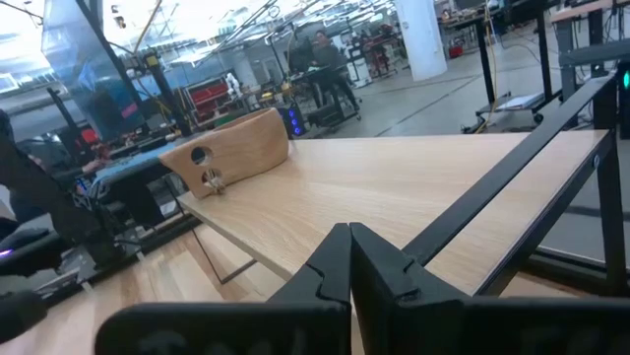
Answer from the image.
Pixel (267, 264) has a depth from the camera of 21 centimetres.
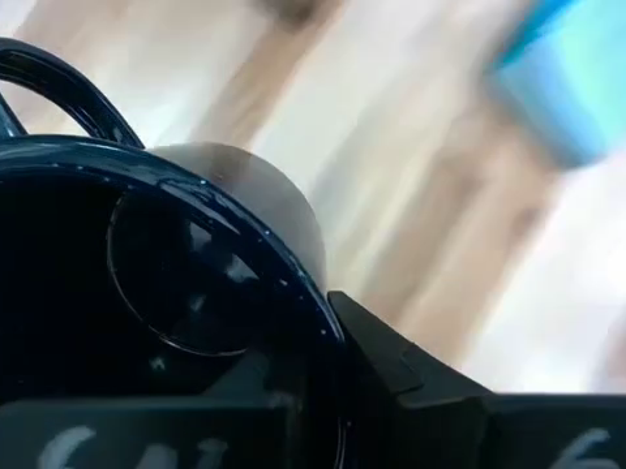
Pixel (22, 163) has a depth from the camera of 7 centimetres.
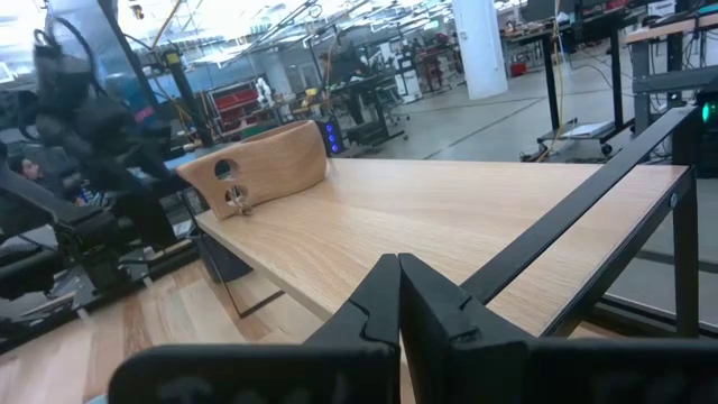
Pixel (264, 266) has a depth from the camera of 25 centimetres.
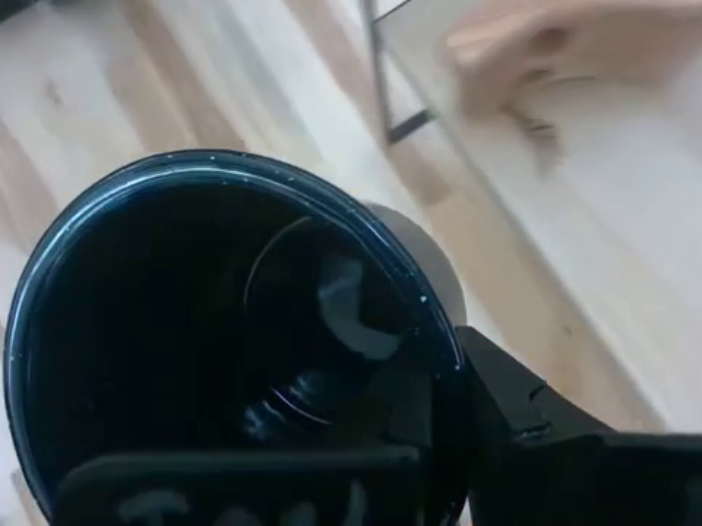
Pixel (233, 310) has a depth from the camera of 16 centimetres.
